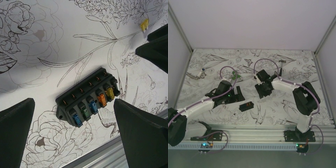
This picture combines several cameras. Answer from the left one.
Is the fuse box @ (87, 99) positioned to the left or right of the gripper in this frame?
right
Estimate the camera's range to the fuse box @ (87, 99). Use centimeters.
19.0
